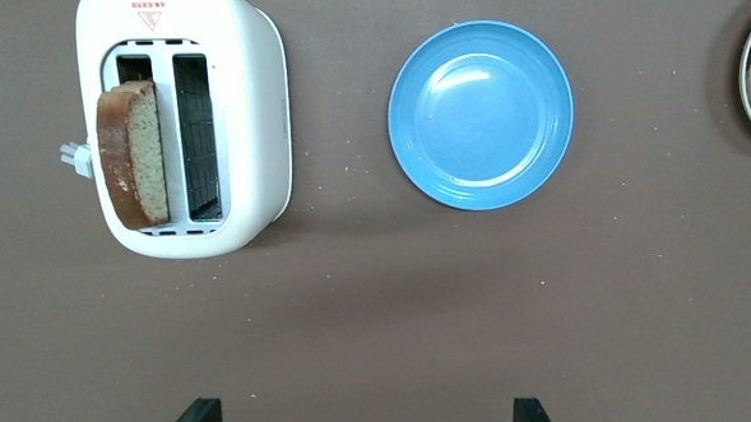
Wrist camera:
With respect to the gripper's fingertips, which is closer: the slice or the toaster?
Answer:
The slice
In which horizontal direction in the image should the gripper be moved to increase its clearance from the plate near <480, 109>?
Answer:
Left
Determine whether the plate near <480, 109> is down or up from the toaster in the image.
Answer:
Down
